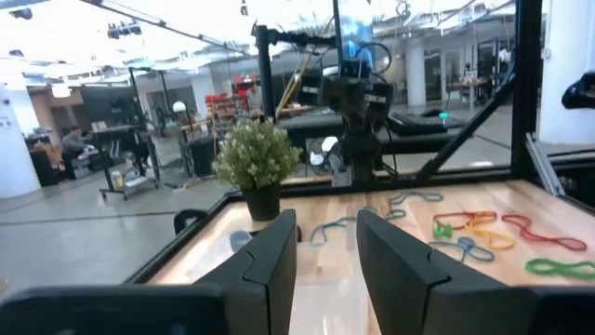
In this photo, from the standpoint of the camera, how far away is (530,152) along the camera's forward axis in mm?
560

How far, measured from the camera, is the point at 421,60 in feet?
11.14

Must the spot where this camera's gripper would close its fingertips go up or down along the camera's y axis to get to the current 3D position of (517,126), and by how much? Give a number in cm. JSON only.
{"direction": "up", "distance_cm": 10.8}

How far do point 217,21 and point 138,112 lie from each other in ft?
4.97

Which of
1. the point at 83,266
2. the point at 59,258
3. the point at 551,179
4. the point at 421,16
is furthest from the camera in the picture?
the point at 421,16

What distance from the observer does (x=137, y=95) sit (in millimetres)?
3636

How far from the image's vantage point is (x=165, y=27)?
3.74 meters

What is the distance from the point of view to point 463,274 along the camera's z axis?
0.06 metres

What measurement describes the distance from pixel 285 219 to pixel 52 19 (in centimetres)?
490.4

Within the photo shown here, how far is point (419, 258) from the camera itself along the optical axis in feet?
0.23

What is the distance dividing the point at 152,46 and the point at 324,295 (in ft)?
14.26

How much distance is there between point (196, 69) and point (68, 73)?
1602 millimetres

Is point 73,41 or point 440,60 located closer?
point 440,60

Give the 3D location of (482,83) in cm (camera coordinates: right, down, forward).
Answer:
(211.3, -100.4, 344.9)

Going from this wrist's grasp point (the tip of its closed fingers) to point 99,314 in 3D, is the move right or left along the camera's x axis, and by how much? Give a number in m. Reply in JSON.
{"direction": "left", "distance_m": 0.034}

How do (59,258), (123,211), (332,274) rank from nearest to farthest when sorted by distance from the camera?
(332,274) → (59,258) → (123,211)

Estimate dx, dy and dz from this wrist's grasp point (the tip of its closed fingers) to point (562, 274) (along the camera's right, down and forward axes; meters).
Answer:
(0.251, 0.084, 0.186)

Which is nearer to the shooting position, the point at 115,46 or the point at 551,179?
the point at 551,179

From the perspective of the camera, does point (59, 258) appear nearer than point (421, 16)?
Yes

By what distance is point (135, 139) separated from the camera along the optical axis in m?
3.63

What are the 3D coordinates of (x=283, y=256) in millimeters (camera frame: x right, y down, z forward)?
(-4, 21, 72)

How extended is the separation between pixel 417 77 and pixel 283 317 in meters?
3.78

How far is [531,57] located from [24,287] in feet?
8.62

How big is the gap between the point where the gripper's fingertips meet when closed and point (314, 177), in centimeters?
53.6

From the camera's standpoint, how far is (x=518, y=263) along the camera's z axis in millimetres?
319

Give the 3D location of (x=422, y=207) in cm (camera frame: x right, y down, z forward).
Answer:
(18.8, 5.6, 46.0)

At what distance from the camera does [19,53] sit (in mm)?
3584
